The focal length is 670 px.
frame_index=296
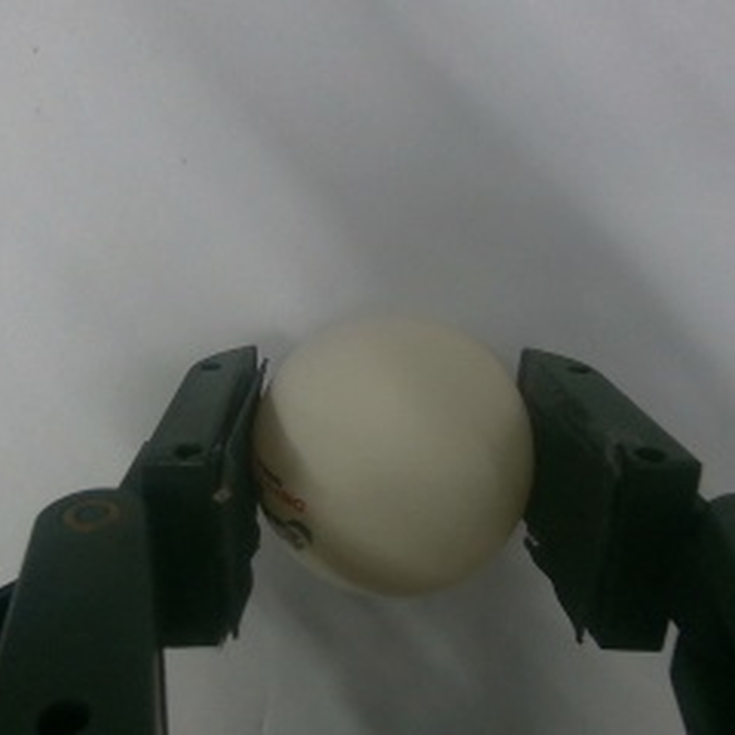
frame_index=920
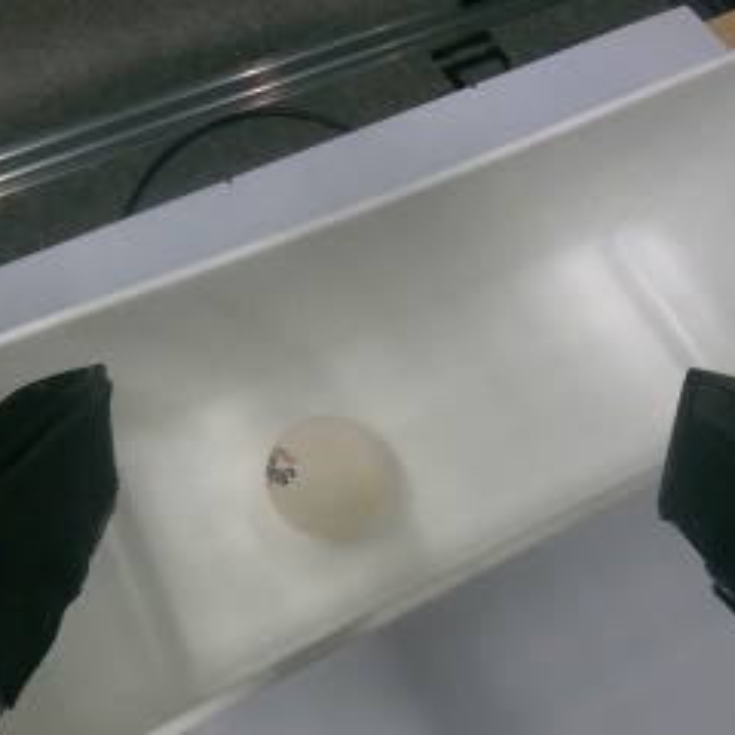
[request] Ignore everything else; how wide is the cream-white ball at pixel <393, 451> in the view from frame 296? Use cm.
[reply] Approximately 3cm
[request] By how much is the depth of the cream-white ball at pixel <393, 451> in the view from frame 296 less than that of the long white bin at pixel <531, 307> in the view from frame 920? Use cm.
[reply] 20cm
